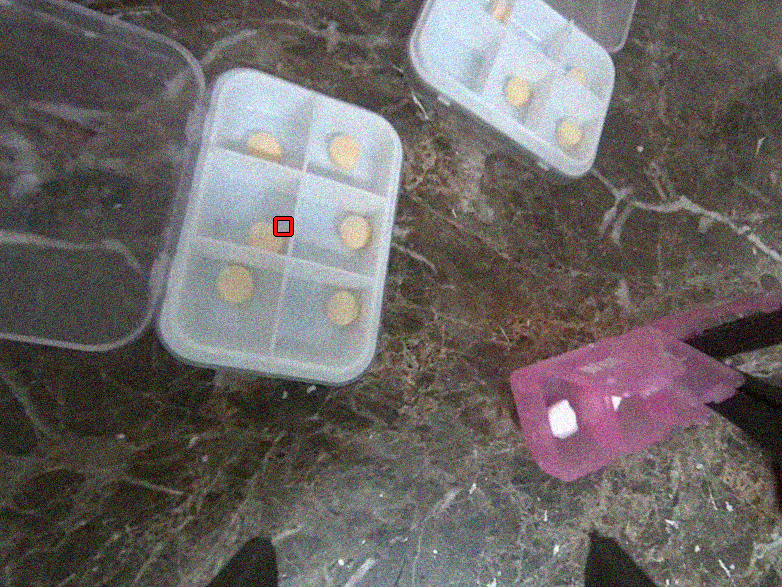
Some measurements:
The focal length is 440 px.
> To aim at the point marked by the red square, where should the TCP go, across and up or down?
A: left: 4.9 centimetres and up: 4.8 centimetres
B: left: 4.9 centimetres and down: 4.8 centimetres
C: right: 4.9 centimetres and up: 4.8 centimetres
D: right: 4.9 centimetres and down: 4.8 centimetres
A: left: 4.9 centimetres and up: 4.8 centimetres
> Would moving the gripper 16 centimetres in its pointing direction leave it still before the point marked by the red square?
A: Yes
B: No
B: No
